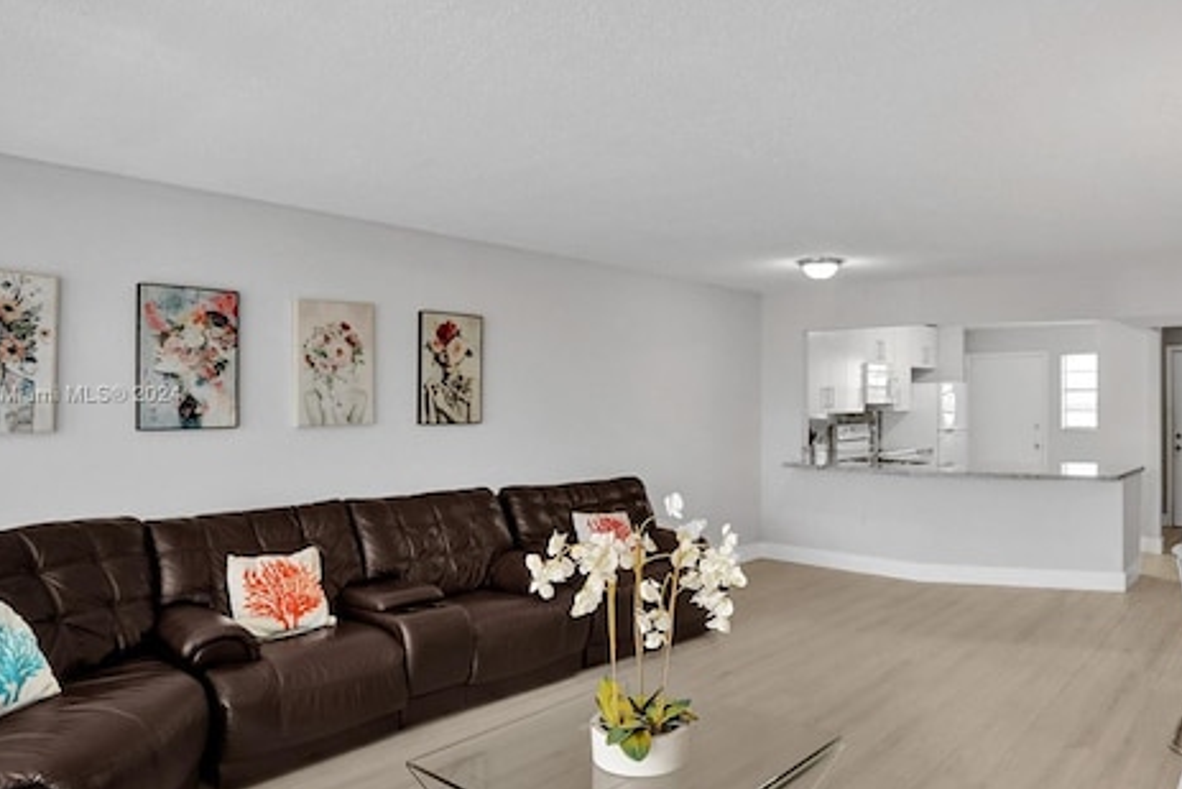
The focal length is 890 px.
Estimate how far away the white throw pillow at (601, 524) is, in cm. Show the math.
Opposite edges: (573, 526), (631, 526)
True size ≈ 35.6 cm
Apparent size = 631 - 573 = 58 px
Depth = focal length · true size / apparent size = 890 · 35.6 / 58 = 546.3 cm
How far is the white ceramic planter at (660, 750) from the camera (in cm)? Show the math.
Opposite edges: (590, 747), (687, 752)
True size ≈ 28.5 cm
Apparent size = √((687 - 590)² + (752 - 747)²) = 97 px
Depth = focal length · true size / apparent size = 890 · 28.5 / 97 = 261.5 cm
